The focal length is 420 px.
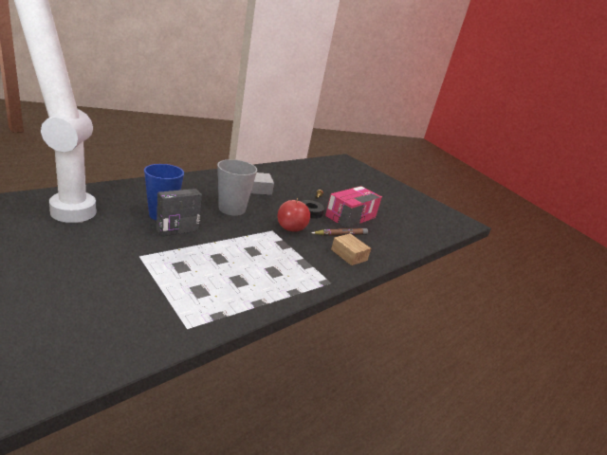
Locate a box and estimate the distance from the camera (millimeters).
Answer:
(353, 207), 1021 millimeters

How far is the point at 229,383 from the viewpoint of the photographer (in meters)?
1.424

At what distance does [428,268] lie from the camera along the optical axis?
2.358m

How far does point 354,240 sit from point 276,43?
142.8 cm

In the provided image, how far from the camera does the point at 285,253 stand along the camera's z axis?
889 mm

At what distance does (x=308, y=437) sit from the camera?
1.307 metres

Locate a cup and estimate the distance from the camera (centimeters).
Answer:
(161, 183), 85.2 centimeters

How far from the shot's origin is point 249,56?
1951 mm

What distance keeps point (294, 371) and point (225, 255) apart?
83.7 cm

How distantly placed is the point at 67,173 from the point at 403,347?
141.3 centimetres

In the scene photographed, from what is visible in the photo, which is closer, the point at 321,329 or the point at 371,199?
the point at 371,199

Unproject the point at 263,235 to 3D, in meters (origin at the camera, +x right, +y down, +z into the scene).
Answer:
(-0.089, 0.018, 0.936)

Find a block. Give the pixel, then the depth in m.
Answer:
(351, 249), 0.891 m

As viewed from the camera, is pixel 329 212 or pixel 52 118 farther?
pixel 329 212

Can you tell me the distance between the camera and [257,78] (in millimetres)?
2035

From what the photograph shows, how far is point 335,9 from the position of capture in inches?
84.62

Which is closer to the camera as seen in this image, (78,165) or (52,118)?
(52,118)

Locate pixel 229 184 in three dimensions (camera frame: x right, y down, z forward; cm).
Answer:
(-16.3, -9.6, 94.1)

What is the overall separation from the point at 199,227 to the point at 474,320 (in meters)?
1.574

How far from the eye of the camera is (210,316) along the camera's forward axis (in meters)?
0.681
